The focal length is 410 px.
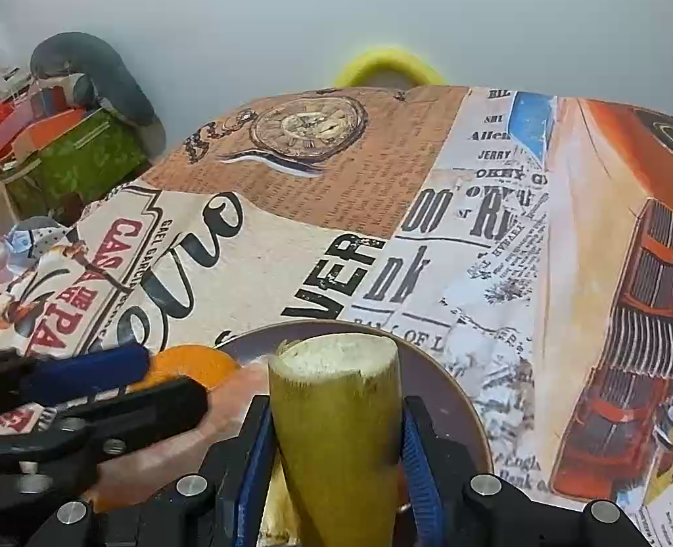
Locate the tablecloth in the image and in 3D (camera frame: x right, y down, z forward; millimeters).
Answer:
[477,244], at (100, -22, 278)

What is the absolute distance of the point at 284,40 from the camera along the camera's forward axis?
3.605 ft

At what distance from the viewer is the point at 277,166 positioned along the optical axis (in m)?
0.40

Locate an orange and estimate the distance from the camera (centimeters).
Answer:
(198, 365), 18.4 centimeters

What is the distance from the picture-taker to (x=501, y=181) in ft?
1.03

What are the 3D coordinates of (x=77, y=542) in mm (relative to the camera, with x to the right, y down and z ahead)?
(-47, 47, 50)

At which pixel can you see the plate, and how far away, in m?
[438, 388], 0.192 m

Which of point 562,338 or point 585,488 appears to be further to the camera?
point 562,338

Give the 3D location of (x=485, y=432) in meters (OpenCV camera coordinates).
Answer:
(0.069, 0.072, 0.168)

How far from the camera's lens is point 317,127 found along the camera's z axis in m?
0.44

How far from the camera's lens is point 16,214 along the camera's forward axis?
1.26 m

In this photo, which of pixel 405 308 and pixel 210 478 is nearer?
pixel 210 478

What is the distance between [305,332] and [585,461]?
6.61 inches

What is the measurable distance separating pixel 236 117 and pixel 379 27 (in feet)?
2.57

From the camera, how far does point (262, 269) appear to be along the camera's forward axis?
0.32 m

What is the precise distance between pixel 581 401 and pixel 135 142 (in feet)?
5.45

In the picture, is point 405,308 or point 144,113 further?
point 144,113

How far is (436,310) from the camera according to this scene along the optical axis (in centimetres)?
24.7

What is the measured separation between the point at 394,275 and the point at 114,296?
0.805ft

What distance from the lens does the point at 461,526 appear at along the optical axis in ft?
0.21
